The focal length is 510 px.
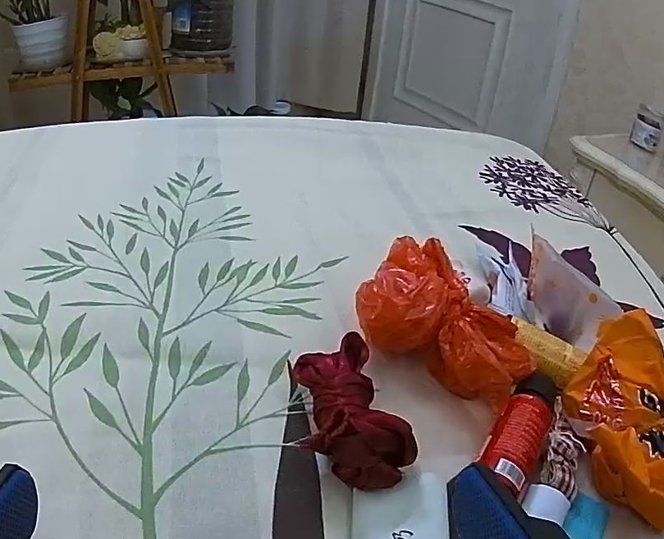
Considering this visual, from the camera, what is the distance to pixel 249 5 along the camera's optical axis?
5.844 ft

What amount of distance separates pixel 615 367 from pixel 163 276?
22.2cm

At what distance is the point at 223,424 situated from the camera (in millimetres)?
188

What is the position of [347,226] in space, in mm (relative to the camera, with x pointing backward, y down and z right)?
(-320, -27, 10)

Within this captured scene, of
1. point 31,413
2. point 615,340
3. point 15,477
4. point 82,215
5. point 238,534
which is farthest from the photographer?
point 82,215

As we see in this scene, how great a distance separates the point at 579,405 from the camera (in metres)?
0.190

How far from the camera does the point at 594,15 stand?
4.369 feet

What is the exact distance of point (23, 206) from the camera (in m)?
0.298

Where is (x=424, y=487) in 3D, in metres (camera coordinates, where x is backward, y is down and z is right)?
(-0.165, 0.075, 0.035)

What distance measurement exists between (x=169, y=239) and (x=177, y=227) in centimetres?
1.4

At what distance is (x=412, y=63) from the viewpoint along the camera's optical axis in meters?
2.026

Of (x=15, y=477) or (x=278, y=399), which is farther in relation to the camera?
(x=278, y=399)

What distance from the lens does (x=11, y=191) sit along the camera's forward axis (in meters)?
0.312

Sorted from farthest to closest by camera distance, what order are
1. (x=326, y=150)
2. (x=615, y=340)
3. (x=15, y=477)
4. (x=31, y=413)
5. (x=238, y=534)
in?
1. (x=326, y=150)
2. (x=615, y=340)
3. (x=31, y=413)
4. (x=238, y=534)
5. (x=15, y=477)

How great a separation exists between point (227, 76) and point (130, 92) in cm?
77.6

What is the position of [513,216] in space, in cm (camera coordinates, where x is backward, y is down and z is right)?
(-36.5, -4.2, 13.8)

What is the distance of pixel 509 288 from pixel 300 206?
0.475 ft

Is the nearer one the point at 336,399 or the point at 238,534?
the point at 238,534

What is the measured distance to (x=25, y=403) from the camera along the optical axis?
0.175 metres

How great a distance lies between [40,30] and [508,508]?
1312 millimetres

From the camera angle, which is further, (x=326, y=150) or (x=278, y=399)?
(x=326, y=150)

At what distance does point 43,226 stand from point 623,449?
332mm

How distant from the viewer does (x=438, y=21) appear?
1.839 m
